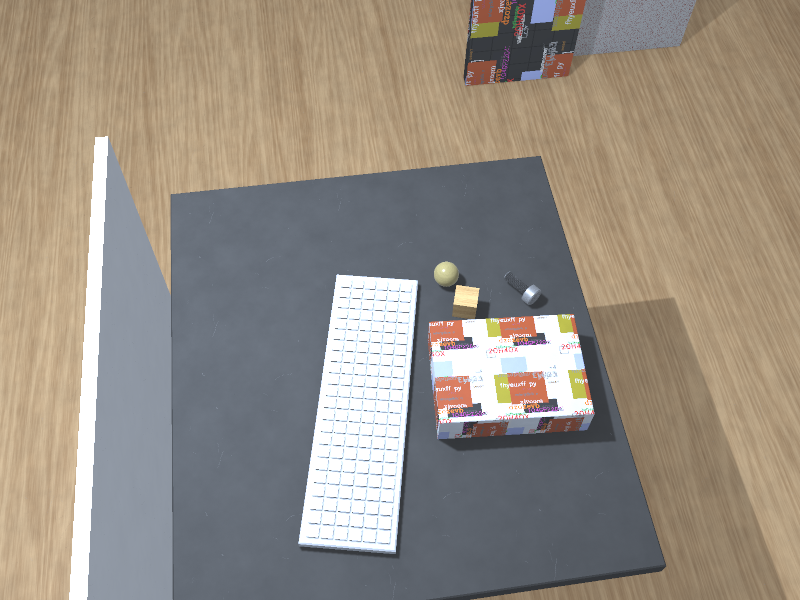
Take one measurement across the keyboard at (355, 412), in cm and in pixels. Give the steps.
True span: about 12.7 cm
Endpoints: (318, 410), (406, 417)
Span in the image = sqrt((406 - 318)^2 + (417 - 410)^2) = 88 px
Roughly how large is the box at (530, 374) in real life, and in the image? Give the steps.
True span: about 22.1 cm
Endpoints: (432, 380), (585, 371)
Span in the image = sqrt((585 - 432)^2 + (380 - 371)^2) = 153 px
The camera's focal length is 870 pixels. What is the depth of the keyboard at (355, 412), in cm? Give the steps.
Depth = focal length * true span / span in the image = 870 * 12.7 / 88 = 125.6 cm
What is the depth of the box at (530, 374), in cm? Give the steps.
Depth = focal length * true span / span in the image = 870 * 22.1 / 153 = 125.7 cm
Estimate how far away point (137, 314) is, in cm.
142.9
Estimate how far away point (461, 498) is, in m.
1.203
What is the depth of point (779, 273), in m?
2.241
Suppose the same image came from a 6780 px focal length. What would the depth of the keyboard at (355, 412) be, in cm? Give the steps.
Depth = focal length * true span / span in the image = 6780 * 12.7 / 88 = 978.5 cm
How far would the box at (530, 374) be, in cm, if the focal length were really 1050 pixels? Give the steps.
Depth = focal length * true span / span in the image = 1050 * 22.1 / 153 = 151.7 cm
